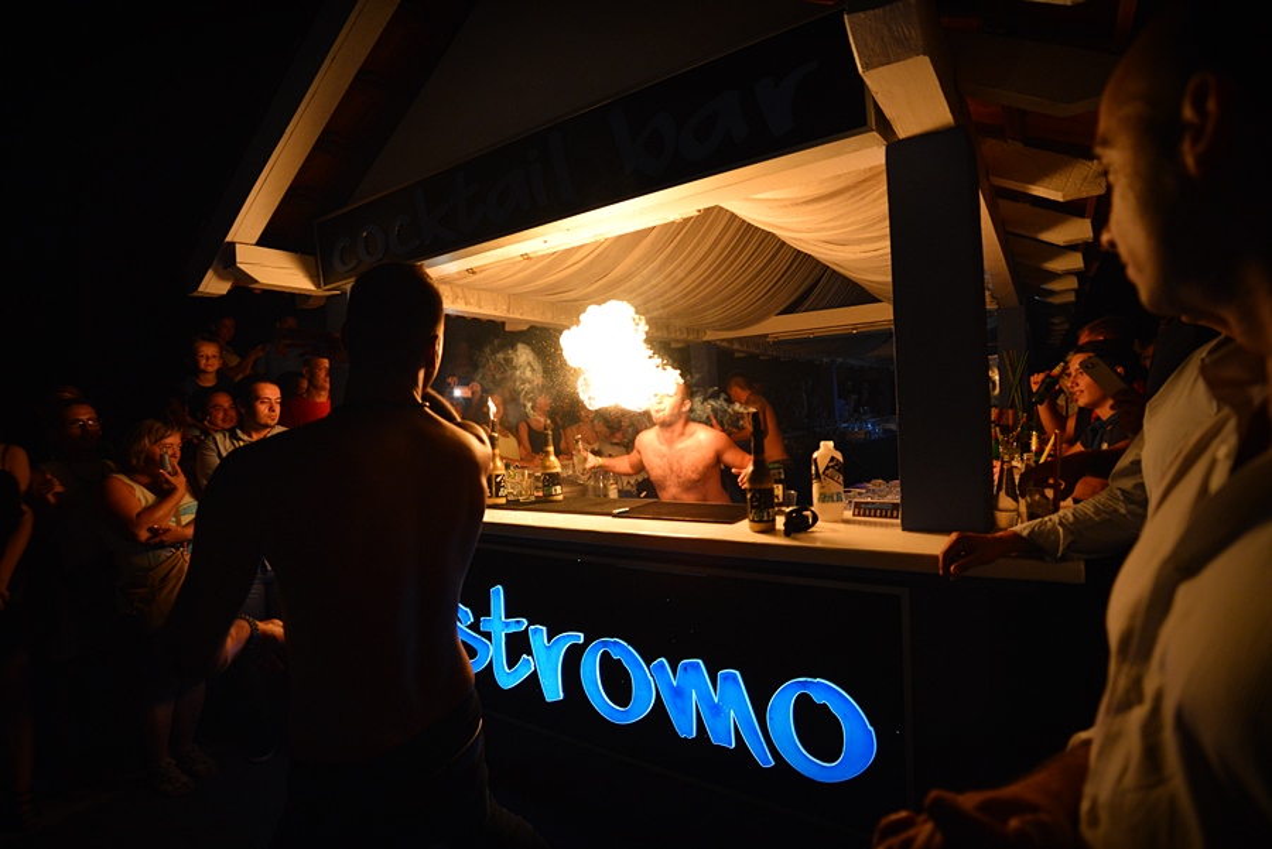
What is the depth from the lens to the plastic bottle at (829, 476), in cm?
187.0
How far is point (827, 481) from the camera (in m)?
1.82
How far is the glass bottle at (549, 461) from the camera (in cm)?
262.0
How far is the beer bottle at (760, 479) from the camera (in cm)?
178.0
